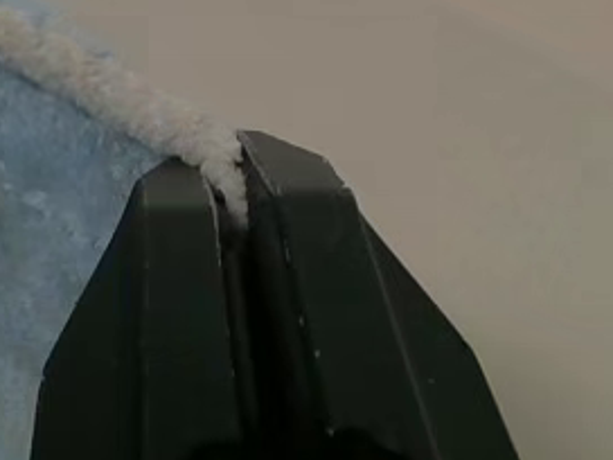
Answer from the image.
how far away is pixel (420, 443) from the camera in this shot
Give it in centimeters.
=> 6.4
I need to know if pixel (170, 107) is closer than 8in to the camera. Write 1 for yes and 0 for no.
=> 1
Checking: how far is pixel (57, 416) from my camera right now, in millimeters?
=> 63
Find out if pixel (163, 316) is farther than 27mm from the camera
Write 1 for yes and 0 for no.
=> 1
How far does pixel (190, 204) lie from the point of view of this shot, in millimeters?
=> 79
